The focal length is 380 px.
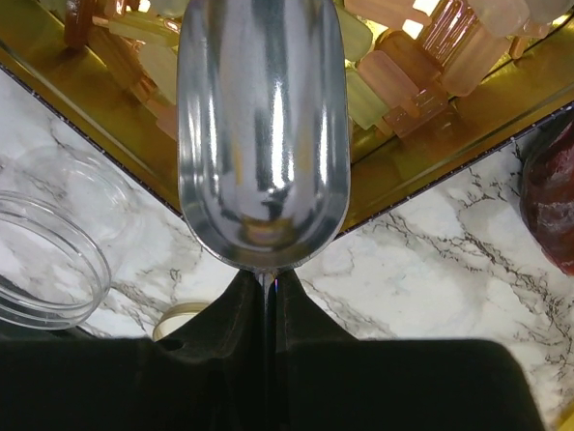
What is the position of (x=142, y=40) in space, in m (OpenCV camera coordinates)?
(-0.061, -0.074, 0.158)

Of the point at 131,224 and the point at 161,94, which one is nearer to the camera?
the point at 161,94

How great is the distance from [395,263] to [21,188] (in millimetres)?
239

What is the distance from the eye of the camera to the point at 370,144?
18.2cm

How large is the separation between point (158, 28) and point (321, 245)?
0.112 metres

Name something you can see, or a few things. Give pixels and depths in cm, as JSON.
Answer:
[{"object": "reddish-brown slab", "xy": [562, 199], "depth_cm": 17.4}, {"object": "empty metal scoop", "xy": [263, 112], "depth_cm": 13.0}]

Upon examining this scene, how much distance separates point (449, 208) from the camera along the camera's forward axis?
8.38 inches

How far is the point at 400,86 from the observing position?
6.40 inches

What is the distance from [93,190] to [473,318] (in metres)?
0.268

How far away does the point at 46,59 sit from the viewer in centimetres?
14.4

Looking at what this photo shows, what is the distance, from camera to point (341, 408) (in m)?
0.030

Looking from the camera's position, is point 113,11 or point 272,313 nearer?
point 272,313

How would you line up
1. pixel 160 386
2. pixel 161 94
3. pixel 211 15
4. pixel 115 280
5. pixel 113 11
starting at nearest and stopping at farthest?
pixel 160 386 < pixel 211 15 < pixel 113 11 < pixel 161 94 < pixel 115 280

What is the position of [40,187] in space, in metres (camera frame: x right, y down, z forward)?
(-0.152, -0.017, 0.230)

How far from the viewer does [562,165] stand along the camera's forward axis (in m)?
0.163

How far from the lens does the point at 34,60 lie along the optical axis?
13.9 centimetres

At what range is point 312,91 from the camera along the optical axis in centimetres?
13.3

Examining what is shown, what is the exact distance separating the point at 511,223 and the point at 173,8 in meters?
0.204
